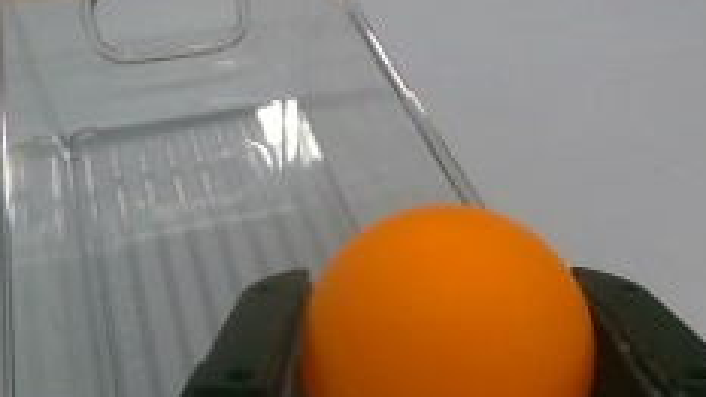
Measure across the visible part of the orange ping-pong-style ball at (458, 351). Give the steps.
Physical span ≈ 3.4 cm
Opposite edges: (304, 351), (592, 351)
Span in pixels = 592 - 304 = 288 px
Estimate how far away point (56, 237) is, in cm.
22.7
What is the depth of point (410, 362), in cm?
7.0
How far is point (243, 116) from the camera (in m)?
0.271
